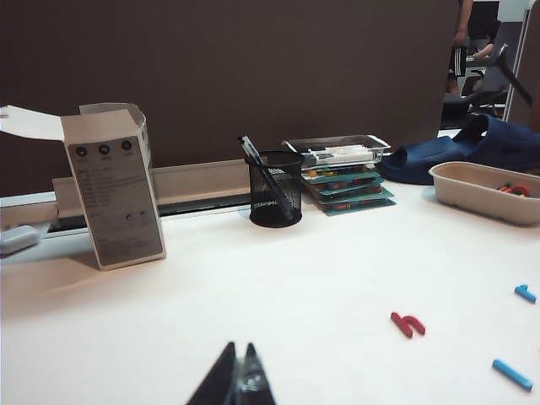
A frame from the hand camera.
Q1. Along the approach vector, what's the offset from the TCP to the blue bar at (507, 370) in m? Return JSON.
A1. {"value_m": 0.145}

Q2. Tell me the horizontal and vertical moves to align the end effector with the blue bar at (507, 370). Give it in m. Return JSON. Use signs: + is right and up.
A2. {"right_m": 0.196, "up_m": -0.192}

